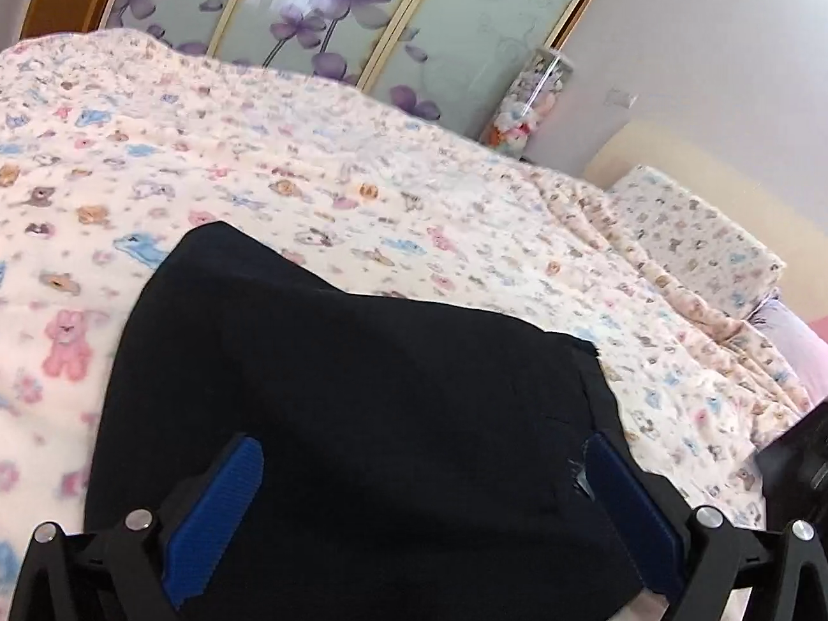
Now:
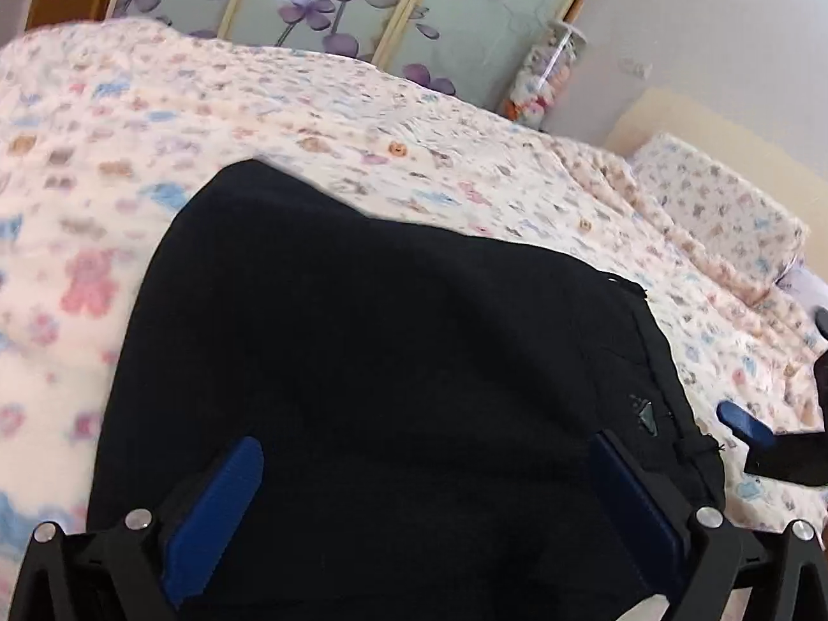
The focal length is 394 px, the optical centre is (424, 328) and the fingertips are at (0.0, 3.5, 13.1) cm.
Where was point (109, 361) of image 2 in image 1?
[90, 422]
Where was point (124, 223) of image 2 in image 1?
[100, 278]
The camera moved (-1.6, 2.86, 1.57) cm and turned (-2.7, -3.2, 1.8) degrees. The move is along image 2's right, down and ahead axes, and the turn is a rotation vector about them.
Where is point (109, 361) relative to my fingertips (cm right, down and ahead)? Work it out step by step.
Match in image 1: (90, 422)
Lens distortion: too large to triangulate
Depth ≈ 12.0 cm
Right of the camera ≈ -12.7 cm
Down from the camera ≈ 1.3 cm
From the fingertips = (right, down, depth) − fingertips = (-12.7, 1.3, 12.0) − (0.0, 3.5, 13.1) = (-12.7, -2.2, -1.1) cm
If I closed now, would that point be between the fingertips? no
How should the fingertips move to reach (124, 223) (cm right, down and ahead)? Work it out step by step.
Match in image 1: (100, 278)
Lens distortion: too large to triangulate
Depth ≈ 17.9 cm
Right of the camera ≈ -18.1 cm
Down from the camera ≈ -6.3 cm
From the fingertips = (right, down, depth) − fingertips = (-18.1, -6.3, 17.9) − (0.0, 3.5, 13.1) = (-18.1, -9.8, 4.8) cm
If I closed now, would that point be between the fingertips? no
